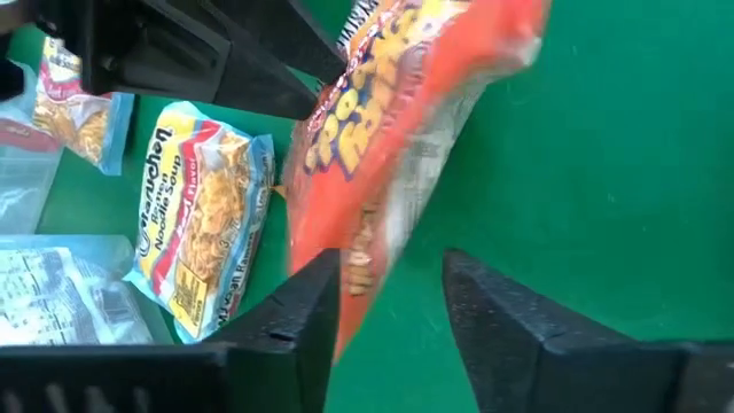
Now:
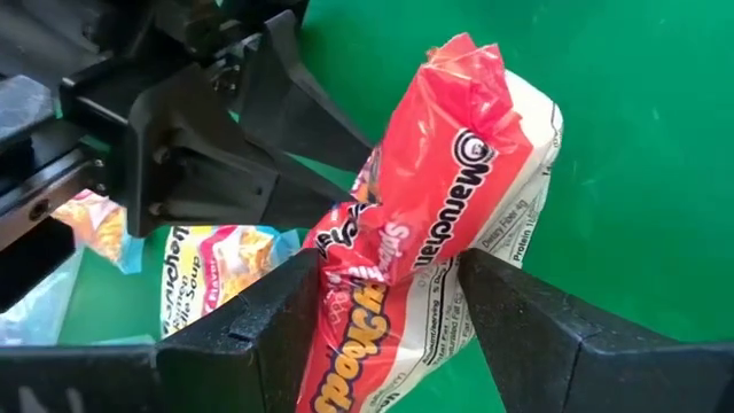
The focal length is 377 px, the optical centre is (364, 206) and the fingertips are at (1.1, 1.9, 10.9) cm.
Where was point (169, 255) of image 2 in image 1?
[150, 154]
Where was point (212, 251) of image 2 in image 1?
[193, 151]
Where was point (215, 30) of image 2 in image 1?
out of view
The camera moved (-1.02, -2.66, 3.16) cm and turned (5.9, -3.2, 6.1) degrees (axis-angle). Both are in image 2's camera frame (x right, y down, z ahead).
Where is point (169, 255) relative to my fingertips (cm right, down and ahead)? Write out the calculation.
In image 1: (150, 154)
Lens distortion: small
Without the rotation = (150, 154) rotated by (-5.9, 3.2, -6.1) degrees = (176, 215)
Shift in y = 215 - 255 = -40 px
Pixels from centre = 215 - 206 = 9 px
Depth = (focal length * move down - pixels from centre * move ahead) / shift = (377 * (-2.66) - 9 * 3.16) / (-40) = (-1002.82 - 28.44) / (-40) = -1031.26 / (-40) = 25.8 cm
Right of the camera: about -13.5 cm
Down from the camera: about 3.4 cm
Offset = (right, down, depth) - fingertips = (-13.5, 3.4, 25.8) - (1.1, 1.9, 10.9) = (-14.6, 1.5, 14.9) cm
If I closed now, would that point be between the fingertips? no
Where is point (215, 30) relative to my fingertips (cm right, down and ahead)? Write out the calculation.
In image 1: out of view, so can't triangulate
Depth: about 15.5 cm
Right of the camera = (x - centre x) * depth / focal length = (215 - 364) * 15.5 / 377 = -6.1 cm
Down from the camera = (y - centre y) * depth / focal length = (30 - 206) * 15.5 / 377 = -7.2 cm
Offset = (right, down, depth) - fingertips = (-6.1, -7.2, 15.5) - (1.1, 1.9, 10.9) = (-7.2, -9.1, 4.6) cm
If I closed now, would that point be between the fingertips? no
